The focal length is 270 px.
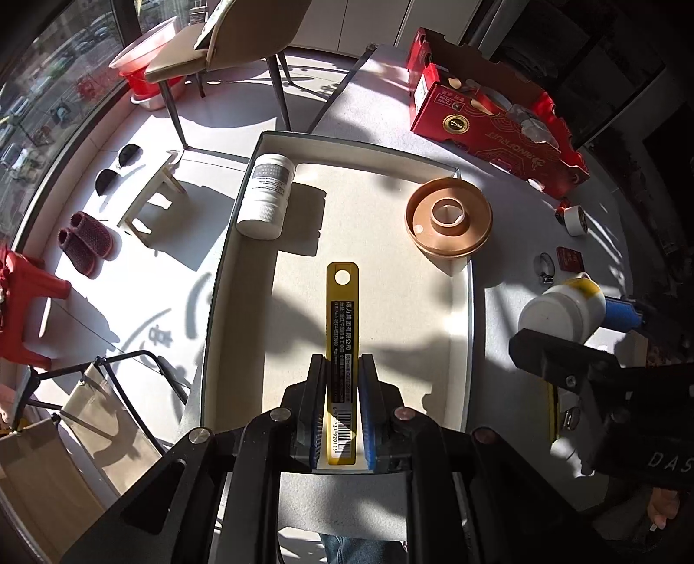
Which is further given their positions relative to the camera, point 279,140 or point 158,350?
point 158,350

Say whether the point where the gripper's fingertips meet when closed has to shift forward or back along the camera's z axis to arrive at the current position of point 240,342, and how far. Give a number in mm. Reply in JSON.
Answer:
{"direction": "forward", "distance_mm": 73}

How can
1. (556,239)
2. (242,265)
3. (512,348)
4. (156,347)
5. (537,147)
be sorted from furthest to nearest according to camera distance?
(156,347) → (556,239) → (537,147) → (242,265) → (512,348)

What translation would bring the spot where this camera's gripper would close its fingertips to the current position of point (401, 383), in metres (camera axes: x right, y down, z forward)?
(0.053, 0.041, 0.086)

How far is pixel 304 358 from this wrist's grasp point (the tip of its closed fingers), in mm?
84

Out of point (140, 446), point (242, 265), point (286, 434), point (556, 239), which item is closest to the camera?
point (286, 434)

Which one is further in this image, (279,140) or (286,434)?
(279,140)

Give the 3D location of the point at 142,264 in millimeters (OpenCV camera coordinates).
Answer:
(-659, -103, 709)

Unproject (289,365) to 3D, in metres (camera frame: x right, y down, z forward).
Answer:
(-0.040, 0.056, 0.206)

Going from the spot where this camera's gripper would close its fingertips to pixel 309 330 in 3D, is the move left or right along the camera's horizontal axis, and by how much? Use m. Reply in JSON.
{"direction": "left", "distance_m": 0.024}

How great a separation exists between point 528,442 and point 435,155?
1.228 ft

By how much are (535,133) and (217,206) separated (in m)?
0.88

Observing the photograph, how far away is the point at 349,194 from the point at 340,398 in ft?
0.65

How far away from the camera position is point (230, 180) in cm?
81.9

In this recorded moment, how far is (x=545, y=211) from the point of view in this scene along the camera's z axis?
30.8cm

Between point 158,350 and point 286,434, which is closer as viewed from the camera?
point 286,434

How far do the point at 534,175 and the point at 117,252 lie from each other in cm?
116.8

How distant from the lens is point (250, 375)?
199mm

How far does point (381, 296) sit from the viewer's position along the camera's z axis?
0.753 ft

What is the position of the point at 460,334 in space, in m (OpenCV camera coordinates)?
(0.106, 0.034, 0.216)

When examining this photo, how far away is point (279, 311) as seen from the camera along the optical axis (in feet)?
0.70

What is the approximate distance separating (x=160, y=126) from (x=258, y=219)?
1246mm

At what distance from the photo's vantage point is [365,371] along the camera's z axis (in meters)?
0.10

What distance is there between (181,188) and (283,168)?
0.82m

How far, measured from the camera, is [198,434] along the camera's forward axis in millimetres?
65

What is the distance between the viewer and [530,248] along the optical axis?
282mm

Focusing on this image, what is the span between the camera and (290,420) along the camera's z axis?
0.07 meters
